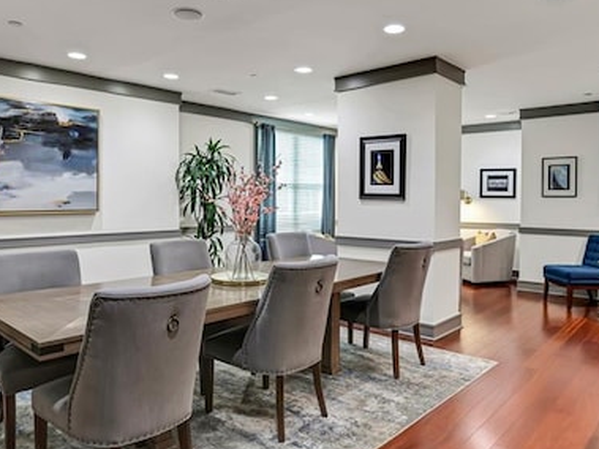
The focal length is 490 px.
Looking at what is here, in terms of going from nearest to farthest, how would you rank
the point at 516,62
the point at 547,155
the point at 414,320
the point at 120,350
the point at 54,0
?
1. the point at 120,350
2. the point at 54,0
3. the point at 414,320
4. the point at 516,62
5. the point at 547,155

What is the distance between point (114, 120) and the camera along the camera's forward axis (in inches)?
201

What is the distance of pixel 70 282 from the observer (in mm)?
3038

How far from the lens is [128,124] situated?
17.2 ft

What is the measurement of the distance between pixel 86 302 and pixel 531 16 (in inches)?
129

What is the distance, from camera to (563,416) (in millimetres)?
3014

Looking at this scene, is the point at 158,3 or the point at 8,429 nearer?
the point at 8,429

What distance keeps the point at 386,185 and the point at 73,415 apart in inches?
135

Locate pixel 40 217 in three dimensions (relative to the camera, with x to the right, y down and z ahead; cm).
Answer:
(-248, -7, 463)

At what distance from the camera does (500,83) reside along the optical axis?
5.15 metres

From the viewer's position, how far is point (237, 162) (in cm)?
682

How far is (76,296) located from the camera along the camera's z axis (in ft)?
8.76

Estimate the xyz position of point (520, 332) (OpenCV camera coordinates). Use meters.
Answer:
(2.13, 1.03, 4.77)

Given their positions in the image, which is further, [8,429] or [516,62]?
[516,62]

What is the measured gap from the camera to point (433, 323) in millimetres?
4510

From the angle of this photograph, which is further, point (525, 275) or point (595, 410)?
point (525, 275)

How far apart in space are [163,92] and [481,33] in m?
3.49

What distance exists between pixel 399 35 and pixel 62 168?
3.36 metres

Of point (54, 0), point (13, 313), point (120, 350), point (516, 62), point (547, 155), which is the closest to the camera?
point (120, 350)

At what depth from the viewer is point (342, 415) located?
9.73 ft

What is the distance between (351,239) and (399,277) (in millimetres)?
1598

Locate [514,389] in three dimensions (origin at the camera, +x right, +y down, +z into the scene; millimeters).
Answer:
(1470, 1122, 3410)

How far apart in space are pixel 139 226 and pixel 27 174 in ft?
4.26
